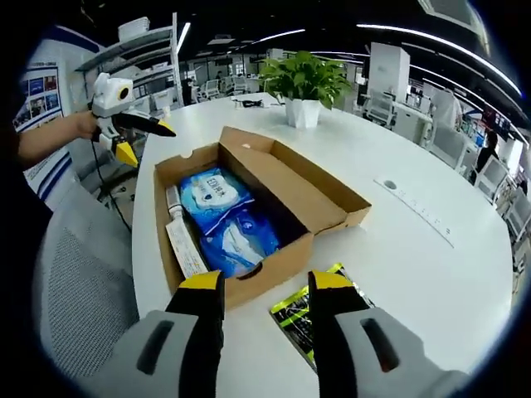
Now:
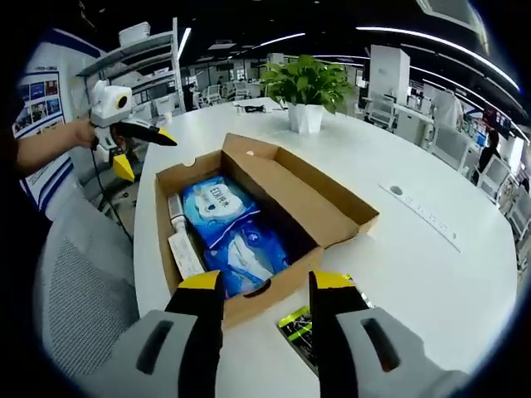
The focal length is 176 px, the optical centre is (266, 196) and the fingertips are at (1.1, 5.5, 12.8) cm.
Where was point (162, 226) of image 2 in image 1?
[160, 215]
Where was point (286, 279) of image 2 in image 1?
[277, 263]
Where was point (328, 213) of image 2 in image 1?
[321, 205]
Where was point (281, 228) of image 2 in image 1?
[274, 215]
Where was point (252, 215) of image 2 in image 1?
[247, 204]
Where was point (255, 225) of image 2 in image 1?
[250, 213]
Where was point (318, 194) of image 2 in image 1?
[313, 187]
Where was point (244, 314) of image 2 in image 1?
[237, 298]
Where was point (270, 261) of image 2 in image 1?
[262, 248]
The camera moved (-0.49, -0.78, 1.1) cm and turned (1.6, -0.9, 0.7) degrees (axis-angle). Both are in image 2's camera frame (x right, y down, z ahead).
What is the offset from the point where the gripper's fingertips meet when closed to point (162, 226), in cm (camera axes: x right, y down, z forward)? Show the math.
In image 1: (160, 215)
Lens distortion: too large to triangulate
Depth by eye ≈ 21.6 cm
Right of the camera ≈ -14.9 cm
Down from the camera ≈ 4.3 cm
Offset = (right, down, depth) - fingertips = (-14.9, 4.3, 21.6) - (1.1, 5.5, 12.8) = (-16.0, -1.2, 8.8) cm
Would closing now pinch that exact spot? no
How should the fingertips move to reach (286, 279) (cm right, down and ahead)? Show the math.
In image 1: (277, 263)
Lens distortion: too large to triangulate
Depth by eye ≈ 15.6 cm
Right of the camera ≈ 2.0 cm
Down from the camera ≈ 8.0 cm
Offset = (right, down, depth) - fingertips = (2.0, 8.0, 15.6) - (1.1, 5.5, 12.8) = (0.9, 2.5, 2.8) cm
Would closing now pinch that exact spot? no
